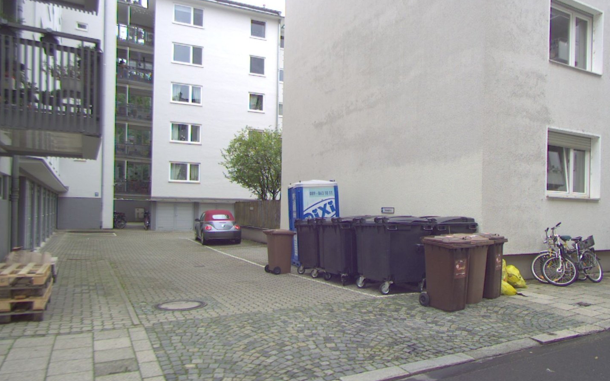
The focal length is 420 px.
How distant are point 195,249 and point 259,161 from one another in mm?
6297

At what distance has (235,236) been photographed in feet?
64.0

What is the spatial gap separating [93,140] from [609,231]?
11239 millimetres

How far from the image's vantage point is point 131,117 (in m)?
33.0

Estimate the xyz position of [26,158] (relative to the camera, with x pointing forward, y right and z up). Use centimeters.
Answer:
(940, -598, 64)

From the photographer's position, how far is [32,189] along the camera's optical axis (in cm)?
1402

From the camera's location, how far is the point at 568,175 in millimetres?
9553

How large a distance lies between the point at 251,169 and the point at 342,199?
987 centimetres

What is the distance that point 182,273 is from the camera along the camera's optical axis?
1021 cm

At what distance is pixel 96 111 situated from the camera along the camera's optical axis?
18.2 feet

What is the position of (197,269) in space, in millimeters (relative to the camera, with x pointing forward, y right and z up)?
(10946, -2764, -1969)

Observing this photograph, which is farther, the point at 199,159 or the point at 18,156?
the point at 199,159

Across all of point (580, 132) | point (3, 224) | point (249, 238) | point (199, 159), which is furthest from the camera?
point (199, 159)

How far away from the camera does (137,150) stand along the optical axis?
3636cm

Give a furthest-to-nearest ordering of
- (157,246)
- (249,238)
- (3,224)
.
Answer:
(249,238) > (157,246) > (3,224)

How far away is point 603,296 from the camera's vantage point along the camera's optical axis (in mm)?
6870

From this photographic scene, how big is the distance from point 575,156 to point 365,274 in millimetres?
6381

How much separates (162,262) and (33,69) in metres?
8.08

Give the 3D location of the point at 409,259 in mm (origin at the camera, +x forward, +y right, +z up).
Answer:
(7255, 1850, -1172)

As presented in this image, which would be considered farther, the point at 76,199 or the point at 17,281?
the point at 76,199

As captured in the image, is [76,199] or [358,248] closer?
[358,248]

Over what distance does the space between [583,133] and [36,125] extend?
10753 mm

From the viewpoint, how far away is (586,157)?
9.82 m
